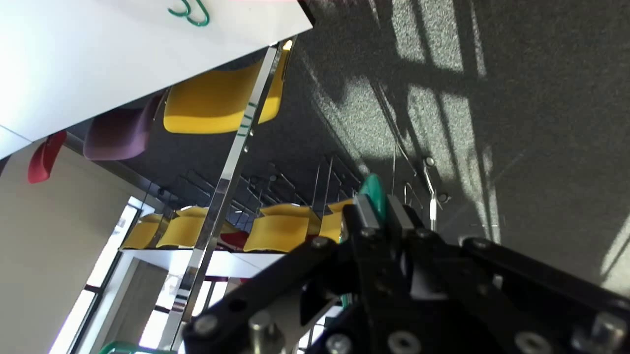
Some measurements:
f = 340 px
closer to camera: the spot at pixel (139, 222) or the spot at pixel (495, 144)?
It's the spot at pixel (495, 144).

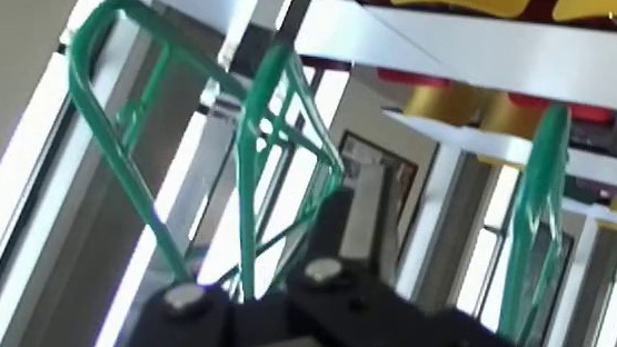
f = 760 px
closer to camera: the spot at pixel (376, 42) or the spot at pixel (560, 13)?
It's the spot at pixel (560, 13).

